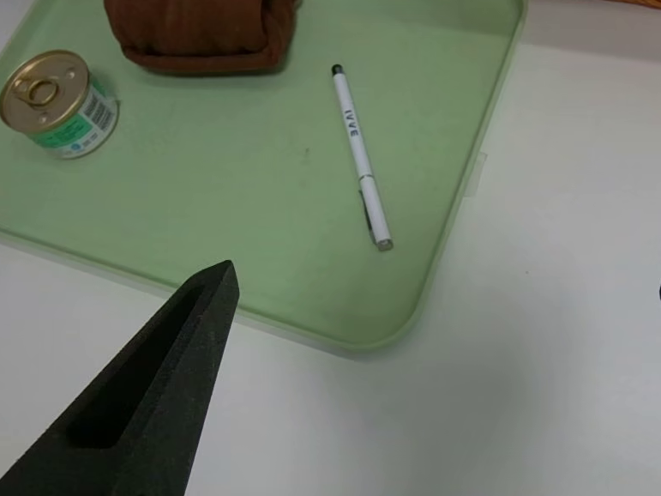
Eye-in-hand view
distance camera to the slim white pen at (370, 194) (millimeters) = 325
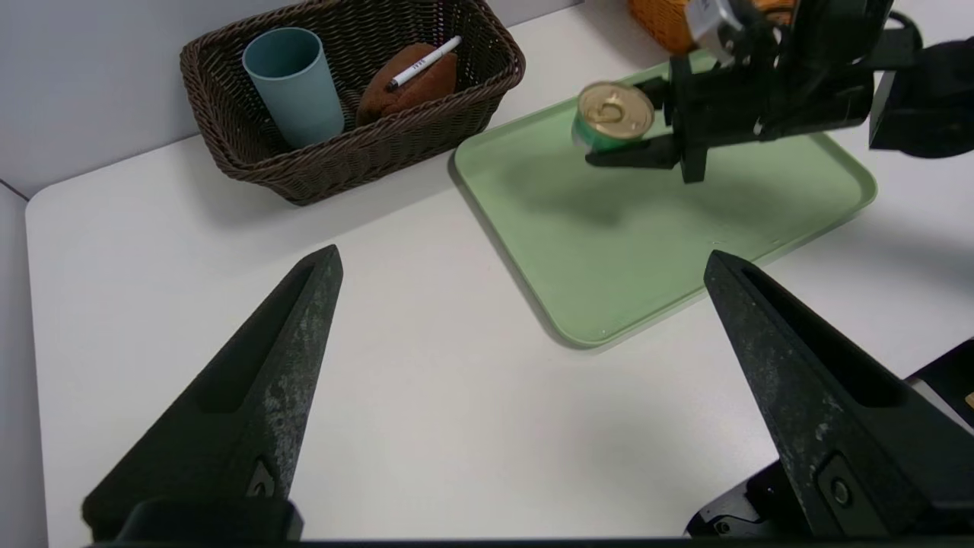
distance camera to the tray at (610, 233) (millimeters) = 486
